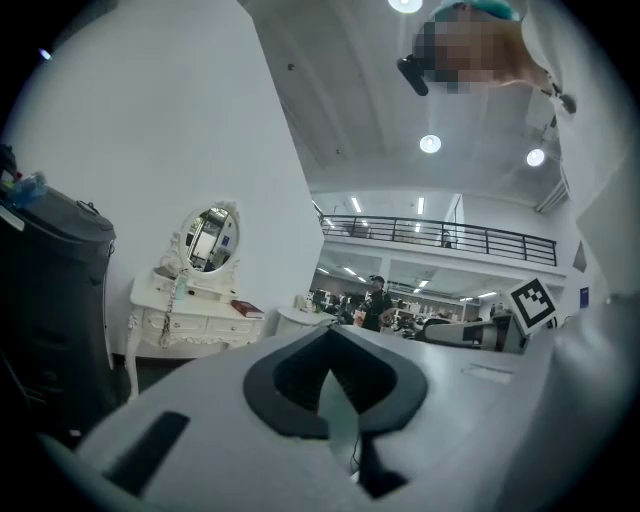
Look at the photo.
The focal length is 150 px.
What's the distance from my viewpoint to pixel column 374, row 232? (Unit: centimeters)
About 462 centimeters
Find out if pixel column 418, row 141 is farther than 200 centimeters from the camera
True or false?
True
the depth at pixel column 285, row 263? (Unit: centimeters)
About 204 centimeters
